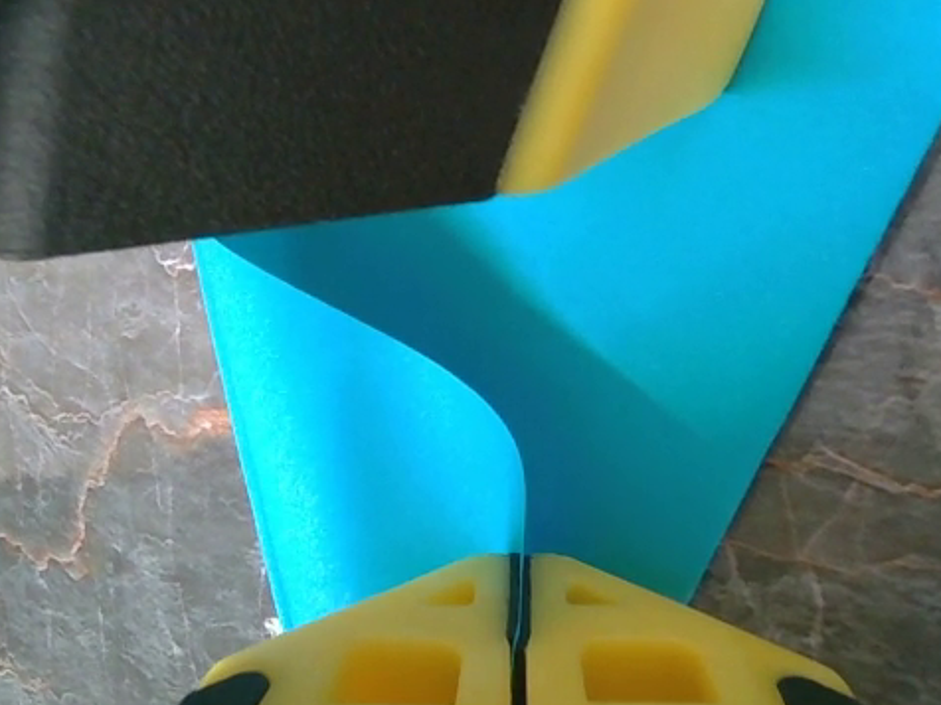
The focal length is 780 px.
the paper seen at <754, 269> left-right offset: right: 2.4 centimeters
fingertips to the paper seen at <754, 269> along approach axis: 0.7 centimeters
